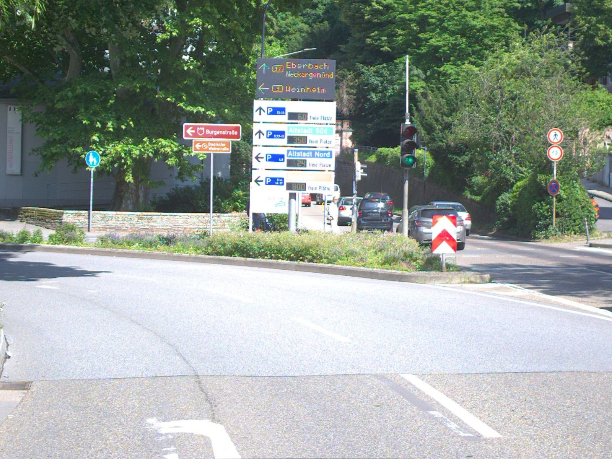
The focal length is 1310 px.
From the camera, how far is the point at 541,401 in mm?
10014

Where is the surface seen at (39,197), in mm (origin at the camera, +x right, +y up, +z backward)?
(-12125, 1436, -59718)

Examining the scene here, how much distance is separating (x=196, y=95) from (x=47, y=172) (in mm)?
8213

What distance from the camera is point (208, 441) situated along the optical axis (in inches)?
324

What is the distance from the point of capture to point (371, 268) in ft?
89.3

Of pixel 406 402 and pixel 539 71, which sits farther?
pixel 539 71

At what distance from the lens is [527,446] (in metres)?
8.16

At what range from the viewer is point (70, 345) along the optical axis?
45.6 ft

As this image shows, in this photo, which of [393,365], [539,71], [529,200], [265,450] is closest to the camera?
[265,450]

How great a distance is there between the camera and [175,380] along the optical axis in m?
11.0

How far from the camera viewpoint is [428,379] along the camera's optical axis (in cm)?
1122

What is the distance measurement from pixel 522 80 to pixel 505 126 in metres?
2.09

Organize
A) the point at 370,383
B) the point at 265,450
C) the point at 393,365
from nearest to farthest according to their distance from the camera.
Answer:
the point at 265,450
the point at 370,383
the point at 393,365

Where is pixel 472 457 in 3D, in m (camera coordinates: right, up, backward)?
(0.99, -1.35, -7.79)

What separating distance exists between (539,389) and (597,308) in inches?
361

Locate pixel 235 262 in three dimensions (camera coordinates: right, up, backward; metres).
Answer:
(-1.69, -0.78, -31.55)

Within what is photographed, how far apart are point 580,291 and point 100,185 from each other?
3944cm

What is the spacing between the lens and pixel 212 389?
10.6 metres

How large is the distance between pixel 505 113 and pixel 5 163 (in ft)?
73.9

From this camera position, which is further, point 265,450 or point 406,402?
point 406,402

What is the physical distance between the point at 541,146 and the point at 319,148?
18.2 meters

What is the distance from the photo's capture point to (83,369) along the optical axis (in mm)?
11815

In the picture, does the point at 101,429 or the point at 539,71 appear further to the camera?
the point at 539,71
